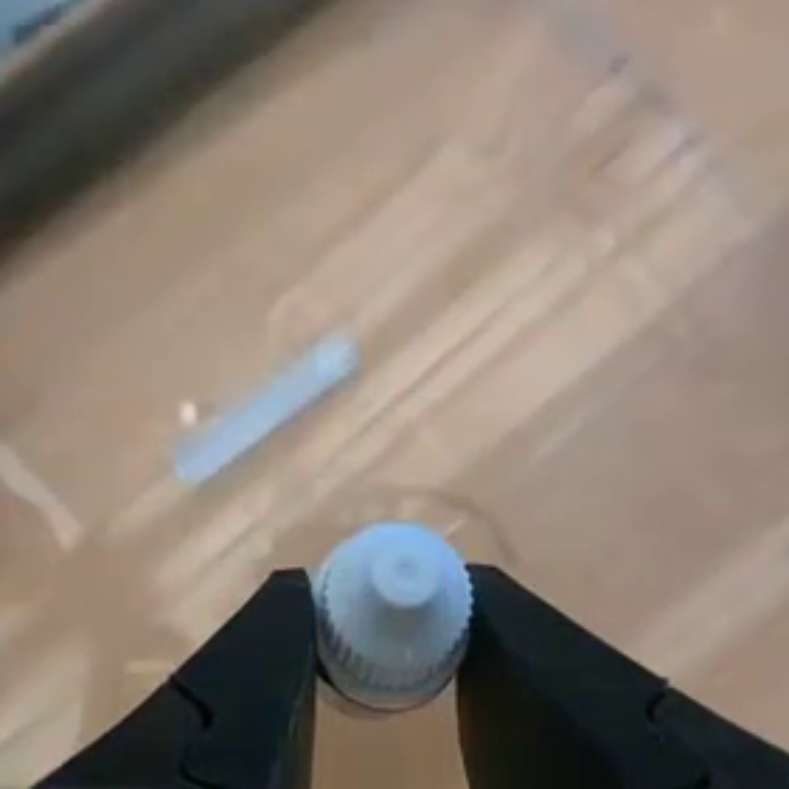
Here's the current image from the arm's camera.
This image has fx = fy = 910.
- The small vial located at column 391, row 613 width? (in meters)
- 0.015 m
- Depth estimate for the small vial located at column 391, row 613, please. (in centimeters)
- 8.8 cm
